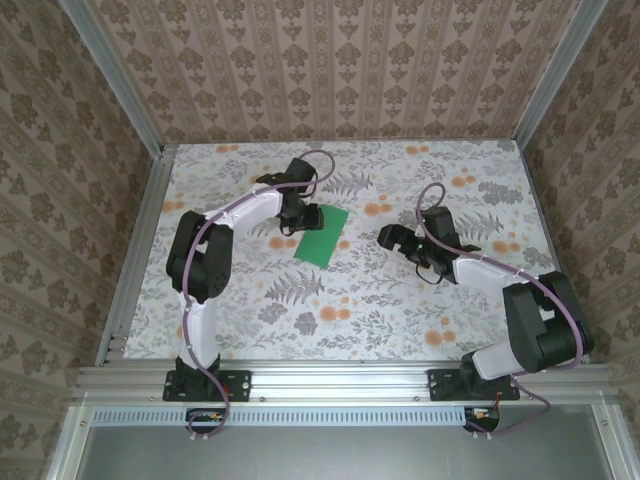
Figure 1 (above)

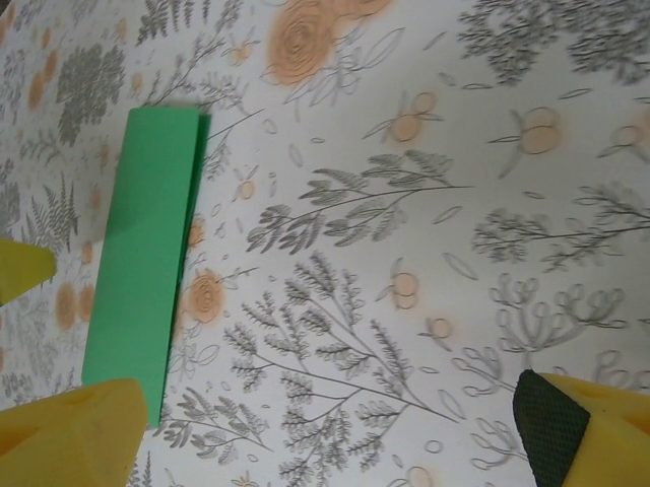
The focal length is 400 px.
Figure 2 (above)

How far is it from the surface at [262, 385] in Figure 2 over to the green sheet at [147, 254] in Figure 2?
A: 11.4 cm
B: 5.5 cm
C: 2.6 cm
A: 11.4 cm
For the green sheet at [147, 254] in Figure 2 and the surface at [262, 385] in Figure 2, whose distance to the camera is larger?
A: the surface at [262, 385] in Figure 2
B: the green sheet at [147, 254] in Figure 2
B: the green sheet at [147, 254] in Figure 2
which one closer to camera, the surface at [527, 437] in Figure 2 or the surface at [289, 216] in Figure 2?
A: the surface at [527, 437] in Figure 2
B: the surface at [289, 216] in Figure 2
A: the surface at [527, 437] in Figure 2
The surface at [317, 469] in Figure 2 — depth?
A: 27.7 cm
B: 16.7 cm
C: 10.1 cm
B: 16.7 cm
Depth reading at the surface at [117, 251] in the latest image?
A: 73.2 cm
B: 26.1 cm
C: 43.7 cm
B: 26.1 cm
